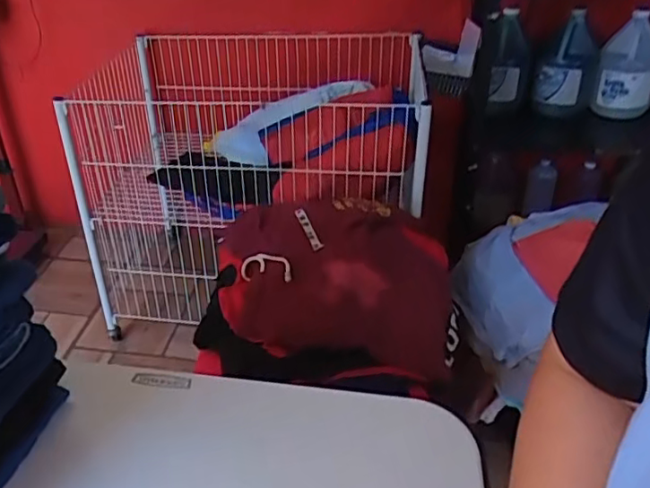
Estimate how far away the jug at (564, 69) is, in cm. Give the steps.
Edges: (580, 6), (554, 118)
Real size ≈ 30.3 cm
Size in pixels = √((580 − 554)² + (118 − 6)²) = 115 px
Focal length ≈ 610 px
Depth = focal length × real size ÷ size in pixels = 610 × 30.3 ÷ 115 = 160.7 cm
